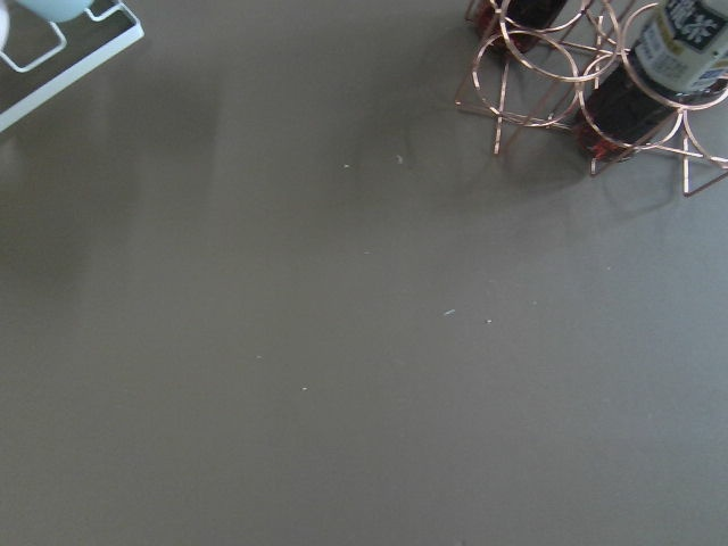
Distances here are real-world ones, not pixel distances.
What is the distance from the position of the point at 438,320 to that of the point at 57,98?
1.154 feet

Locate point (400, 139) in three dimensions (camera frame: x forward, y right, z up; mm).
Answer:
(451, 31, 117)

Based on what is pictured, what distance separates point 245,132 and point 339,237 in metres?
0.12

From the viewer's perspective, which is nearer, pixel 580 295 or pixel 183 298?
pixel 183 298

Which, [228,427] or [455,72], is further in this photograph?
[455,72]

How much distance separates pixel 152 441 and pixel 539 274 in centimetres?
32.2

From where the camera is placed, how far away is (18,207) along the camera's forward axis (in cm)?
39.7

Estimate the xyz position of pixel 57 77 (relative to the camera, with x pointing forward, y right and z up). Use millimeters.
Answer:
(416, -242, 156)

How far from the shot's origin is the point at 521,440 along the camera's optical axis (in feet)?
1.32

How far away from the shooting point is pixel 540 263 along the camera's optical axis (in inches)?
17.31

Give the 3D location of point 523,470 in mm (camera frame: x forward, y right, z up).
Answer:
(396, 119, -146)

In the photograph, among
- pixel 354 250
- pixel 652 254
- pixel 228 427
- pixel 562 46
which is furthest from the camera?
pixel 562 46

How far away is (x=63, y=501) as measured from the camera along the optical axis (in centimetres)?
35.2

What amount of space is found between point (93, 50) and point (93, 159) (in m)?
0.10

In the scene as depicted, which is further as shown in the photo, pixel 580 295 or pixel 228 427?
pixel 580 295

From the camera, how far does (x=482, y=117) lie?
467mm

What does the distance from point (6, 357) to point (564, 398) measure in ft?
1.35

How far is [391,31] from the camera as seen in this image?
0.48 m

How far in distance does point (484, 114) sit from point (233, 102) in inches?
8.51

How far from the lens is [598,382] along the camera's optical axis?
16.57 inches

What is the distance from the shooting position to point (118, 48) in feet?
1.43

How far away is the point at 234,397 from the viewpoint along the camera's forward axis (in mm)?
382

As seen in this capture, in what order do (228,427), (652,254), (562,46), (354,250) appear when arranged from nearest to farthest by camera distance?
(228,427), (354,250), (652,254), (562,46)
